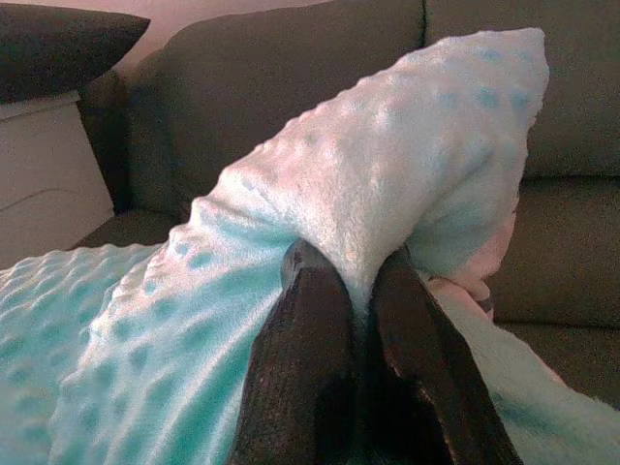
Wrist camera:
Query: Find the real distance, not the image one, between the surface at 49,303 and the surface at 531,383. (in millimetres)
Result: 175 millimeters
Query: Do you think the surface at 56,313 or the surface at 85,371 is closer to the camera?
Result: the surface at 85,371
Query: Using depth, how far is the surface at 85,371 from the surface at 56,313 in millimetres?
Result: 51 millimeters
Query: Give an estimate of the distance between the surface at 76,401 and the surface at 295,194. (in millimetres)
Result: 94 millimeters
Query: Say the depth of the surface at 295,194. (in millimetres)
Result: 97 millimeters
